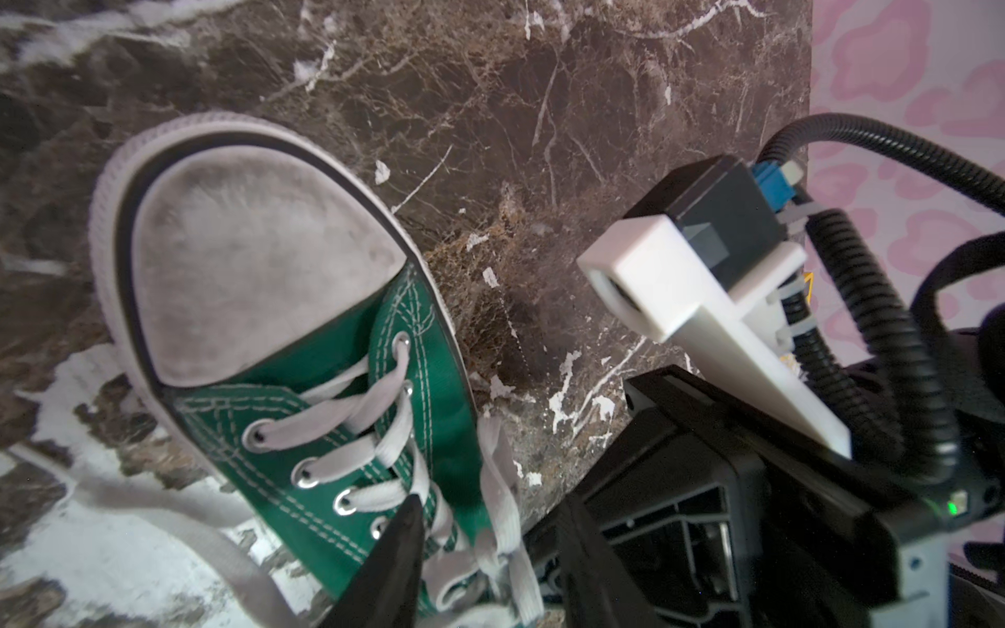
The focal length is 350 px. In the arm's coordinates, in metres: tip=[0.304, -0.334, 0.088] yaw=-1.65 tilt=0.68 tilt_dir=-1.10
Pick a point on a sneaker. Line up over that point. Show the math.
Sneaker: pixel (277, 317)
Spot straight below the gripper: (425, 457)
Offset right in the picture ~ -0.042 m
Offset up in the picture ~ 0.050 m
Picture right, in the arm's axes = (cos(yaw), sin(yaw)) = (cos(-1.65), sin(-1.65)) = (-0.079, -0.997)
Picture up, in the arm's axes = (-sin(yaw), cos(yaw)) = (0.997, -0.079)
Move = offset right * picture right + offset up * picture up = -0.042 * (-0.079, -0.997) + 0.050 * (0.997, -0.079) = (0.053, 0.038) m
New position = tip + move = (0.304, -0.334) + (0.053, 0.038) = (0.357, -0.296) m
Length of the move = sqrt(0.053**2 + 0.038**2) = 0.065 m
Lined up before moving (within 0.02 m)? 0.065 >= 0.02, so no
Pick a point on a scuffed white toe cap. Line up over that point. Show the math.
Scuffed white toe cap: pixel (259, 249)
Spot straight below the gripper: (425, 457)
Offset right in the picture ~ -0.044 m
Offset up in the picture ~ 0.067 m
Picture right, in the arm's axes = (cos(yaw), sin(yaw)) = (cos(-1.65), sin(-1.65)) = (-0.079, -0.997)
Picture up, in the arm's axes = (-sin(yaw), cos(yaw)) = (0.997, -0.079)
Move = offset right * picture right + offset up * picture up = -0.044 * (-0.079, -0.997) + 0.067 * (0.997, -0.079) = (0.070, 0.039) m
New position = tip + move = (0.304, -0.334) + (0.070, 0.039) = (0.374, -0.295) m
Length of the move = sqrt(0.070**2 + 0.039**2) = 0.080 m
Lined up before moving (within 0.02 m)? 0.080 >= 0.02, so no
